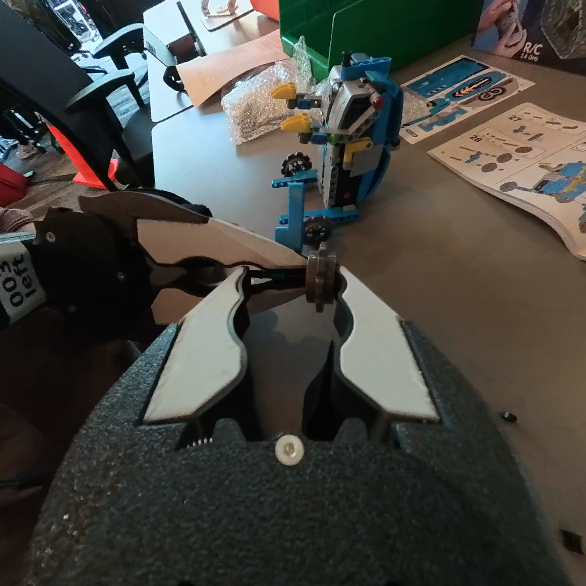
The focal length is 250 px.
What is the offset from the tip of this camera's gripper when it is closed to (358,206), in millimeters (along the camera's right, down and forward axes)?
(78, -87, 138)

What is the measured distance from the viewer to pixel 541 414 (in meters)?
0.165

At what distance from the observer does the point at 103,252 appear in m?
0.140

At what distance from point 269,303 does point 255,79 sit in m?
0.446

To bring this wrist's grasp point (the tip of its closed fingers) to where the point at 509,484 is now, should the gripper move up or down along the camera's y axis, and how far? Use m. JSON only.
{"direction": "down", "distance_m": 0.054}

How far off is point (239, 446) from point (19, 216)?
394 millimetres

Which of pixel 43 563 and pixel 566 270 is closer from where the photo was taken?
pixel 43 563

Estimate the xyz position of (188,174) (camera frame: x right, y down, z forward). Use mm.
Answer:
(-175, -200, 414)

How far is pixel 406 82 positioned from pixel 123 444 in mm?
530

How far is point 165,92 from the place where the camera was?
612 mm

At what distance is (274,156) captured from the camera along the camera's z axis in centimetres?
37.7

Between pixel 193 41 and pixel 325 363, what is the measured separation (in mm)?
1120

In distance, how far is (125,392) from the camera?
6.7 cm

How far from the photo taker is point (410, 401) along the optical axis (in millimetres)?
65

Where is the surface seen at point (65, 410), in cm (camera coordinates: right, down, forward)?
(-22.4, 11.6, 24.2)

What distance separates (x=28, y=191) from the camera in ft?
7.514

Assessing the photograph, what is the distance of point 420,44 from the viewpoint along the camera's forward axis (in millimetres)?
379

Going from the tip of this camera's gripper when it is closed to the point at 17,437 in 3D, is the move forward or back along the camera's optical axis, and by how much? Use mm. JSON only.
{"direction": "forward", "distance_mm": 52}

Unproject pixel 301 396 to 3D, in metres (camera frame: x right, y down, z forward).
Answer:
(0.007, 0.088, 0.208)

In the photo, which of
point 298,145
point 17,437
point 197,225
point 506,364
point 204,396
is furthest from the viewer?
point 298,145

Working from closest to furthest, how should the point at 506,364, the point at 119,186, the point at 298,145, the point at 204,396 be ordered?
the point at 204,396 → the point at 506,364 → the point at 298,145 → the point at 119,186

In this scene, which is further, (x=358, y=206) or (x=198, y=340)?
(x=358, y=206)

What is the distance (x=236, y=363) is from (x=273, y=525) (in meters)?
0.041

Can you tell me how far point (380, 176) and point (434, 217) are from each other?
72 millimetres

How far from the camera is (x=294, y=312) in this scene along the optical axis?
9.70 inches

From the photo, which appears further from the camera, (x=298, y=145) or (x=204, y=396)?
(x=298, y=145)

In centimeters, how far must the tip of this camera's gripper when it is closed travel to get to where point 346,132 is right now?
13.6
